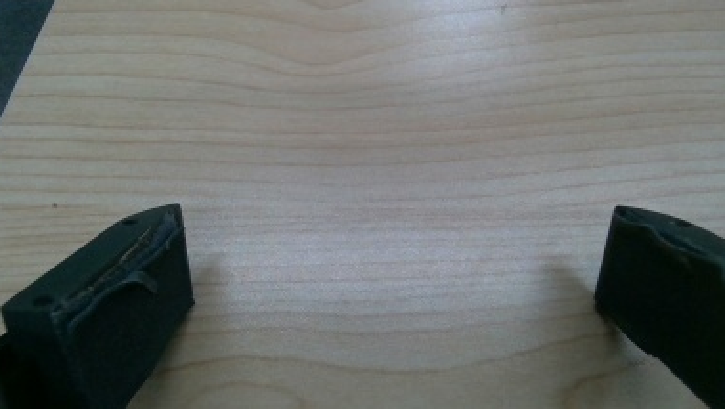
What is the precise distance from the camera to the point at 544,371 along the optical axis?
0.091 m

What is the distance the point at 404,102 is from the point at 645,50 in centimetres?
7.8

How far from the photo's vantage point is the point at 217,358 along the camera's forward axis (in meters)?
0.091

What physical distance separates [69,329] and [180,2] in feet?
0.407

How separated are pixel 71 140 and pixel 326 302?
0.088 metres

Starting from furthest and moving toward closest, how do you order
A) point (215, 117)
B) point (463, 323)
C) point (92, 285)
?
point (215, 117)
point (463, 323)
point (92, 285)

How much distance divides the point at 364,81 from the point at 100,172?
0.079 metres

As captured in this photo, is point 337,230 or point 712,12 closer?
point 337,230

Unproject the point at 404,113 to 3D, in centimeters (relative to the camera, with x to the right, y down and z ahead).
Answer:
(1.2, -2.6, 12.1)

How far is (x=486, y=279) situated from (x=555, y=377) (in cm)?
2.5

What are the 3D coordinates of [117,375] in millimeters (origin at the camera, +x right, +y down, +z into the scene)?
(-39, 27, 63)

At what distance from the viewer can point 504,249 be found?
103 millimetres

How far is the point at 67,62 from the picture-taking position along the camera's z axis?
5.07 inches

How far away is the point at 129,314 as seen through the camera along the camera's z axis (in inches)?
2.58

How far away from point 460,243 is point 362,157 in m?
0.035

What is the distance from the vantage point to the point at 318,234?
0.104 metres

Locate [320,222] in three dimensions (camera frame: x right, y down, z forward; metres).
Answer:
(-0.011, 0.005, 0.106)

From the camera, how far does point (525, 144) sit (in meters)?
0.117

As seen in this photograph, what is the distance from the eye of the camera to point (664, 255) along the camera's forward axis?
7.0cm

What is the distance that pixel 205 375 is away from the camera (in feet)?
0.294

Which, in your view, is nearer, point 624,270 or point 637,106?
point 624,270

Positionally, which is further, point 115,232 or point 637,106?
point 637,106

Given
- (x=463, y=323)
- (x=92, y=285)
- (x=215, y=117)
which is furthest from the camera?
(x=215, y=117)
